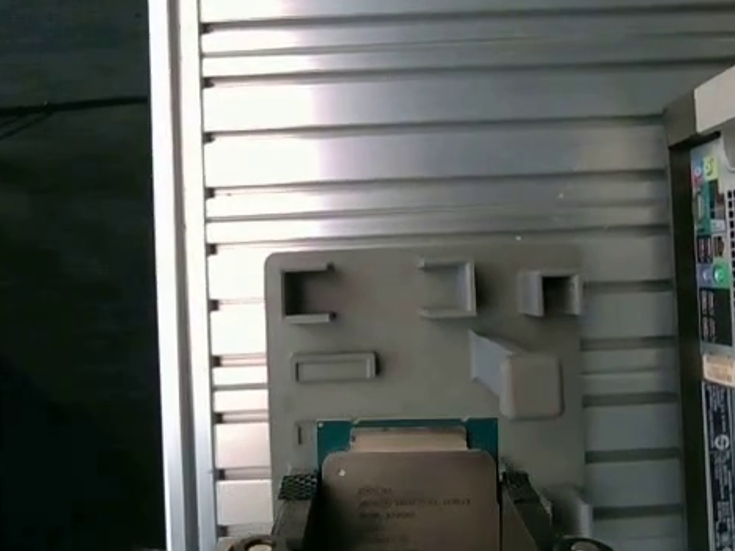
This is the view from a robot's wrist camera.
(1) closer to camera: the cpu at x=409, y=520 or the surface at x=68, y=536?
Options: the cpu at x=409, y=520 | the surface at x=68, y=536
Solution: the cpu at x=409, y=520
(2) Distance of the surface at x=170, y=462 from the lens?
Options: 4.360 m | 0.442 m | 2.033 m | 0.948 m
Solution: 0.442 m
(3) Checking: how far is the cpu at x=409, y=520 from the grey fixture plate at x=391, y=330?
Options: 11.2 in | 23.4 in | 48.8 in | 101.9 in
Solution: 11.2 in
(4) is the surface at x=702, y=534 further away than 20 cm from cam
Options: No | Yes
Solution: Yes
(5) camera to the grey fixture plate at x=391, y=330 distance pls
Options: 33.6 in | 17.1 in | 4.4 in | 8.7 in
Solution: 17.1 in
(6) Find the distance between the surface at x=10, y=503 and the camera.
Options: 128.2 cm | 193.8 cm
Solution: 128.2 cm
